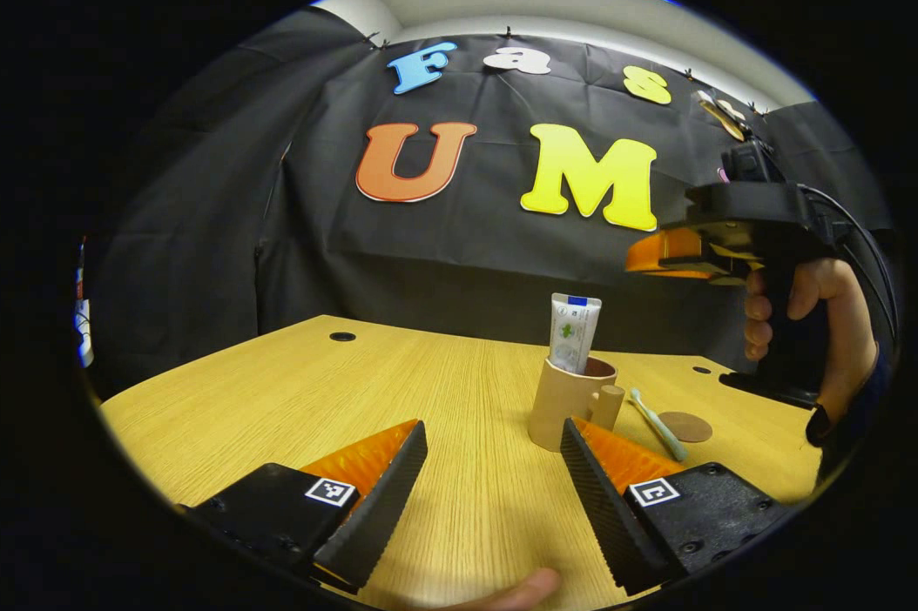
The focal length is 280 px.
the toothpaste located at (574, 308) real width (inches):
1.5
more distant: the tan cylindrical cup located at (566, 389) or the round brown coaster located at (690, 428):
round brown coaster
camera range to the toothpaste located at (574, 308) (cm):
23.7
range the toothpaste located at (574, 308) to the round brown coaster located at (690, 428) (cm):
26.9
